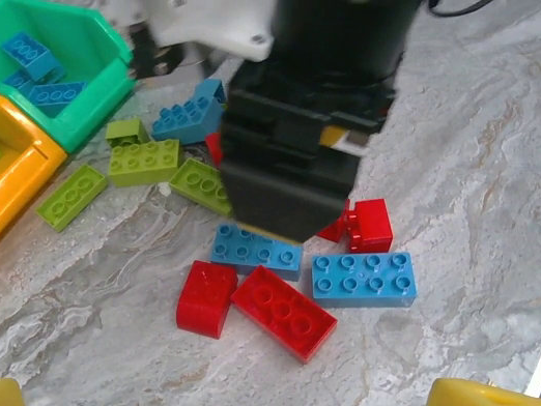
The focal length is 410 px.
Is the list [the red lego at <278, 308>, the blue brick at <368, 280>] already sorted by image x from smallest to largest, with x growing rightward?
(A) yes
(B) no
A
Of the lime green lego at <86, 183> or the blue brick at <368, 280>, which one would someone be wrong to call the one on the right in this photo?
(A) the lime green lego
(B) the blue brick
A
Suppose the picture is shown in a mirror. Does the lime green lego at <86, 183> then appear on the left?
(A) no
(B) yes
A
